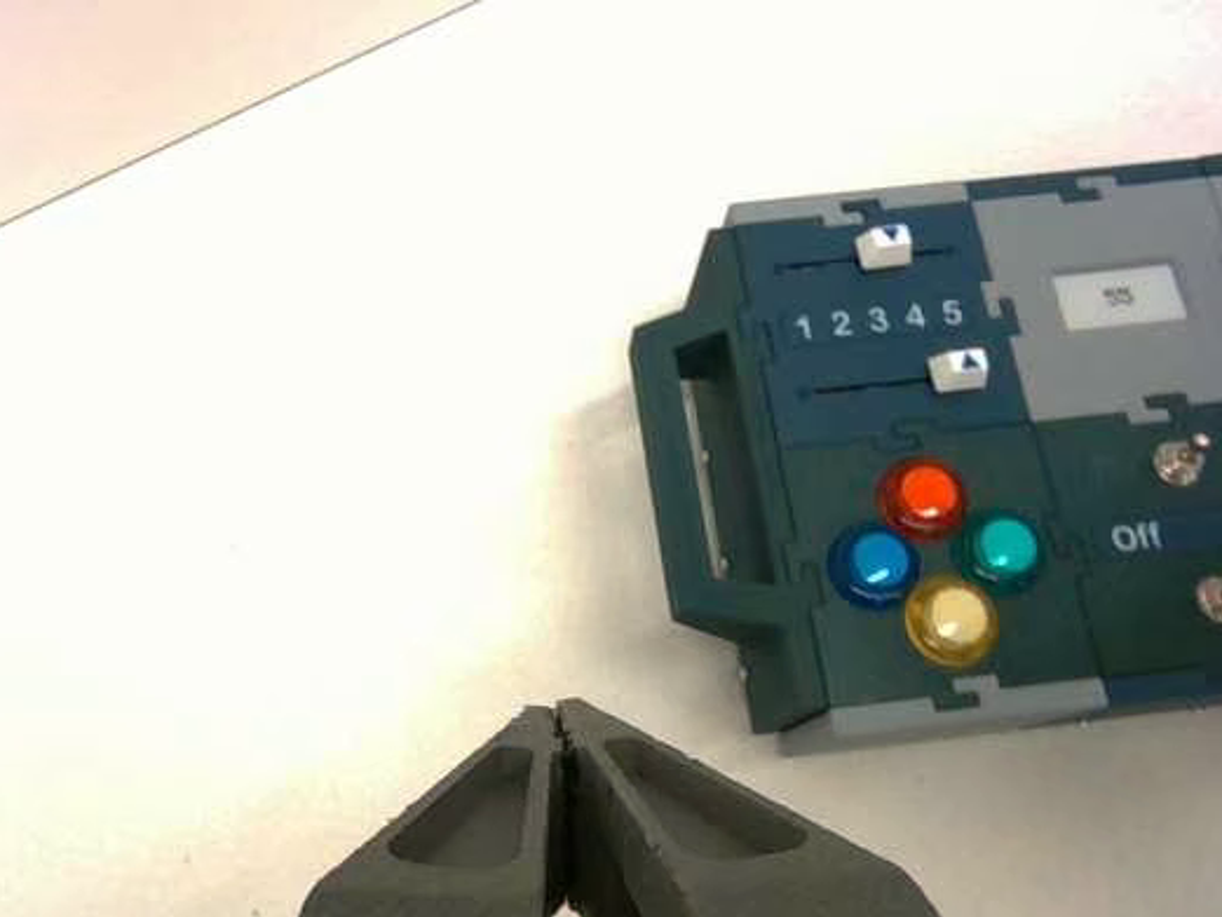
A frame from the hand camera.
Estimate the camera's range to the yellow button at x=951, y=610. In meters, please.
About 0.362m.
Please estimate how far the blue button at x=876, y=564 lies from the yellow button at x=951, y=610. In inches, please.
About 1.2in.
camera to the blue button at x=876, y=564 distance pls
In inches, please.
About 14.5in.
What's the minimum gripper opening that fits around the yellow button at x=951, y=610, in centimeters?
About 3.0cm.
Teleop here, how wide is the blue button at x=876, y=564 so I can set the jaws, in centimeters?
About 3.2cm.
